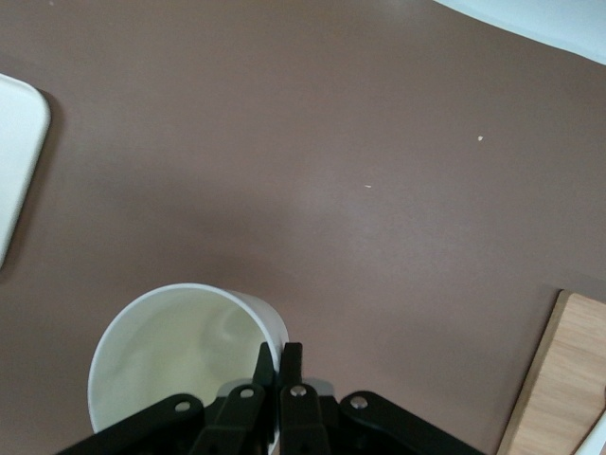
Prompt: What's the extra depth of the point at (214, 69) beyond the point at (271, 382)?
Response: 0.252 m.

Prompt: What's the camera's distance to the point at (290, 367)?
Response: 0.137 m.

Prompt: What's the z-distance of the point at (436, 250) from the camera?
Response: 0.382 m.

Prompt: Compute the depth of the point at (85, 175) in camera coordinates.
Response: 0.384 m.

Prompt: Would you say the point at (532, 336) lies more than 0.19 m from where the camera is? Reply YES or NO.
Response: YES.

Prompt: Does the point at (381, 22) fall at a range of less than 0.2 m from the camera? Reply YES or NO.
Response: NO.

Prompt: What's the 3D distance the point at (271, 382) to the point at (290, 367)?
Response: 0.011 m.

